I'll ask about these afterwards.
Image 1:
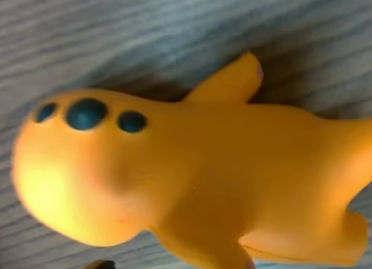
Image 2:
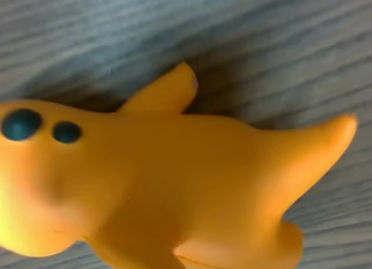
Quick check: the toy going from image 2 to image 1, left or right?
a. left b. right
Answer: b
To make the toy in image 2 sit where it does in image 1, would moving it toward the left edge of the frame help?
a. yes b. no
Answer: b
